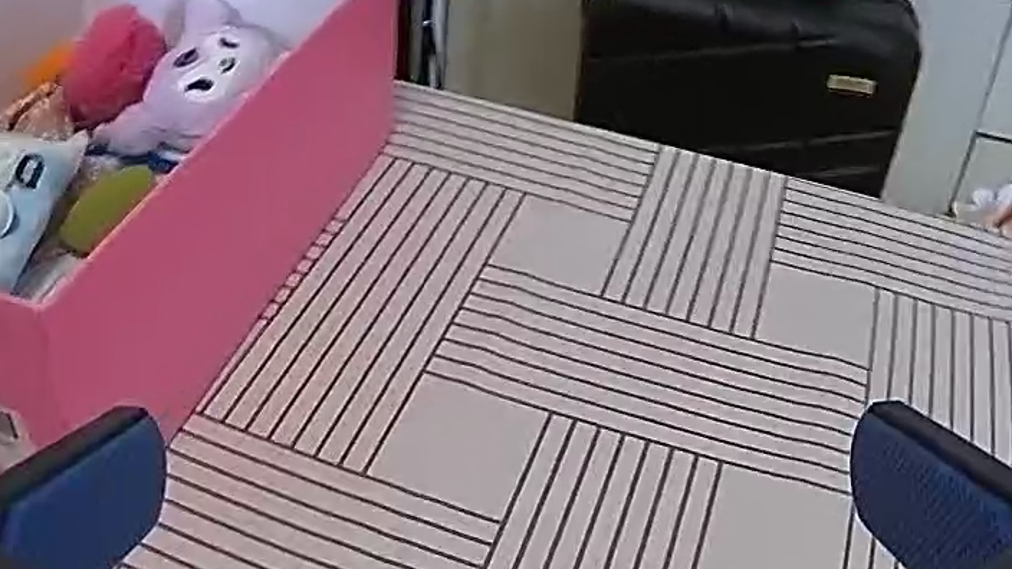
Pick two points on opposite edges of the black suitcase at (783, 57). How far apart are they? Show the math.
Real span: about 35.0 cm
Edge pixels: (584, 8), (913, 89)
Span in the image = sqrt((913 - 584)^2 + (89 - 8)^2) = 339 px
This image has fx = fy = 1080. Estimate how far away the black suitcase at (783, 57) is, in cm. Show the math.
Distance from the camera = focal length * real span / span in the image = 1080 * 35.0 / 339 = 111.5 cm
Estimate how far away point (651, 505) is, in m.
0.39
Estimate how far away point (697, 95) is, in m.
1.09
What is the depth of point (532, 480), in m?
0.39
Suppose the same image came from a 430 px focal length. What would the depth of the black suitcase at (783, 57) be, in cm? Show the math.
Distance from the camera = focal length * real span / span in the image = 430 * 35.0 / 339 = 44.4 cm
